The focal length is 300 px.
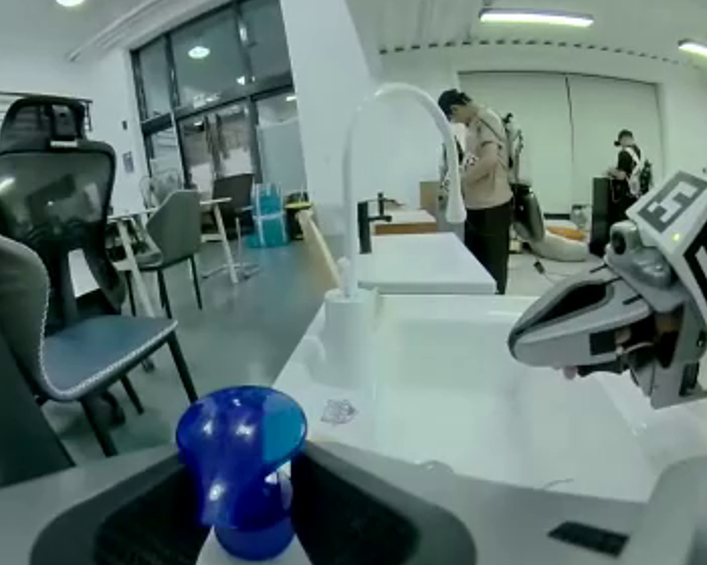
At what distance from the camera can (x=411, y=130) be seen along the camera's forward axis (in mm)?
4271

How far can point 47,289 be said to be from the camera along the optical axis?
0.30 metres

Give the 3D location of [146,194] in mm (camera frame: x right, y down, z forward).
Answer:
(-3731, -1731, 4665)

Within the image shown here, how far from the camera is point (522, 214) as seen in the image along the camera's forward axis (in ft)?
6.91

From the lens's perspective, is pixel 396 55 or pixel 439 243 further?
pixel 396 55

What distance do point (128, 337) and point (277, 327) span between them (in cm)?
111.5

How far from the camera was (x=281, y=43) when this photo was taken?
4.06m

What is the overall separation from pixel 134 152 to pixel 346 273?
6.25 m

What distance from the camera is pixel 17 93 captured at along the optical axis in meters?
2.59

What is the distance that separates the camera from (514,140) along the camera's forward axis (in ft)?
6.24

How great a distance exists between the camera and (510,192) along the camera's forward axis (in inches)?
77.81

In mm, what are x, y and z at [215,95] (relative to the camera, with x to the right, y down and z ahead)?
(-2106, -3223, 4316)

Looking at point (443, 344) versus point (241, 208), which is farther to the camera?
point (241, 208)

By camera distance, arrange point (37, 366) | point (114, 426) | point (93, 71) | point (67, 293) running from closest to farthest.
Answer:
point (37, 366) → point (67, 293) → point (114, 426) → point (93, 71)

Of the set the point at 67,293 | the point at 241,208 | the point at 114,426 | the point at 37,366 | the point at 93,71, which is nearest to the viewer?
the point at 37,366

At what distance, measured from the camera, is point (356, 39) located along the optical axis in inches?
151.83

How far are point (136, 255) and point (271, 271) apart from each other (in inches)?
56.36

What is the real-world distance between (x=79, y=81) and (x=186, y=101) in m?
2.52

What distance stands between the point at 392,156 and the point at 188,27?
13.875 feet

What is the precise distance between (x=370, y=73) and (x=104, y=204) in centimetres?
431.0

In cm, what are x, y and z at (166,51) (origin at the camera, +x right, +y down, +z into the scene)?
(-299.1, -431.4, 403.3)

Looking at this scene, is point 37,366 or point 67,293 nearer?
point 37,366

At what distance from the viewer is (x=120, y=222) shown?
53.92 inches
